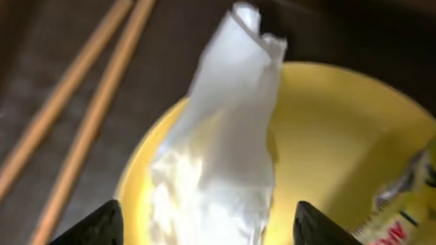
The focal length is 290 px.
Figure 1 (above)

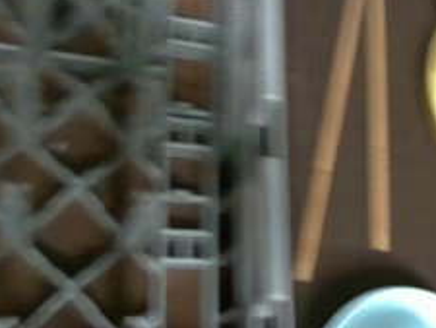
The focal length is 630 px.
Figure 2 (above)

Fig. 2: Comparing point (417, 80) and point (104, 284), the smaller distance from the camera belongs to point (104, 284).
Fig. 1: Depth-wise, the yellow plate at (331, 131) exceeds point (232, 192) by 2.2 centimetres.
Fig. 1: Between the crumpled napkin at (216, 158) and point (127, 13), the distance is 10.7 centimetres.
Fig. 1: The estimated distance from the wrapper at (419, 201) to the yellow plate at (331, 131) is 5.2 centimetres.
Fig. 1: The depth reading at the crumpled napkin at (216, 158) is 13.7 centimetres.
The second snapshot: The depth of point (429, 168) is 42.7 centimetres.
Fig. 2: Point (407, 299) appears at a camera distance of 34.3 centimetres.
